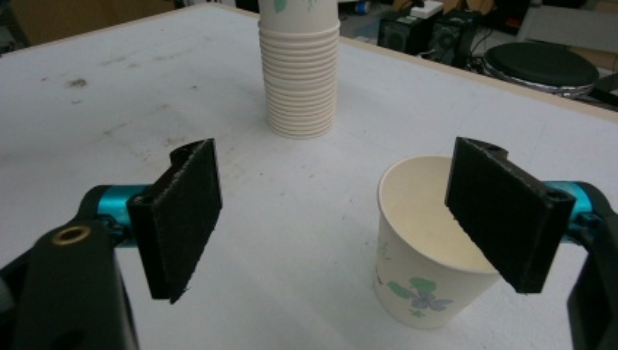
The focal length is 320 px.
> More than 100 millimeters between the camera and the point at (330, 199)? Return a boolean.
true
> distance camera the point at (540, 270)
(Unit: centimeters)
Roughly 7.3 centimeters.
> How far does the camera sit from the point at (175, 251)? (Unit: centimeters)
7.7 centimeters from the camera.
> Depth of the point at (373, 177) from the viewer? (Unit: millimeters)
Approximately 278 millimeters.
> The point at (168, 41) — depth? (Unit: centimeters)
The camera is 52.1 centimeters from the point at (168, 41).
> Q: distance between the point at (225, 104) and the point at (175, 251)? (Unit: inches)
Roughly 12.5 inches in a straight line.
